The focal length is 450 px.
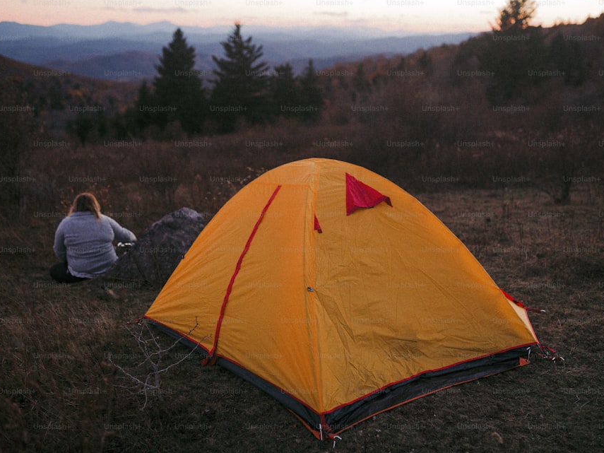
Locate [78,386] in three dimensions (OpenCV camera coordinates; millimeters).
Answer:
(-1896, 1351, 3783)

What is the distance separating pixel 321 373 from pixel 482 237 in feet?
17.1

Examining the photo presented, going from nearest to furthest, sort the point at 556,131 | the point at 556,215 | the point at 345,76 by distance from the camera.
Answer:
the point at 556,215 → the point at 556,131 → the point at 345,76

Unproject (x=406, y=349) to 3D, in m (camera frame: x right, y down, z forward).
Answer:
(0.87, 1.03, 3.75)

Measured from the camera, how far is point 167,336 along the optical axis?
467cm

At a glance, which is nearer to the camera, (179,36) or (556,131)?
(556,131)

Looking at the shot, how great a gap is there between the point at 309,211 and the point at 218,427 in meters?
1.91

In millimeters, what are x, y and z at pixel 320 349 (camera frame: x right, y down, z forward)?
(139, 932, 3399)

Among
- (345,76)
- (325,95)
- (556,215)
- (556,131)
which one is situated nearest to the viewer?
(556,215)

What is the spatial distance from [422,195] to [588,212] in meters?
3.53

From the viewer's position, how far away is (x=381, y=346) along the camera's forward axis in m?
3.69

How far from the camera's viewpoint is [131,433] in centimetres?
326

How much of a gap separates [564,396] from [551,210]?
21.2 ft

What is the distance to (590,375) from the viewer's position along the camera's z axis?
3926 millimetres

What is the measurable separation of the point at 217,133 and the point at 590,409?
87.4ft

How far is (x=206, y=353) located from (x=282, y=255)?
4.00 ft

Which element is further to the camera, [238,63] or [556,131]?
[238,63]

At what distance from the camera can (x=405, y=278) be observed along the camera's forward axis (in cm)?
400

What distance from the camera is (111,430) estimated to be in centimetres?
314

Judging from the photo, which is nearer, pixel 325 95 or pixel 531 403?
pixel 531 403

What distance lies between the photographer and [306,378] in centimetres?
334

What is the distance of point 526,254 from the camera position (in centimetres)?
677

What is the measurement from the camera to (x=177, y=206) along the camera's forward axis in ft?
31.5
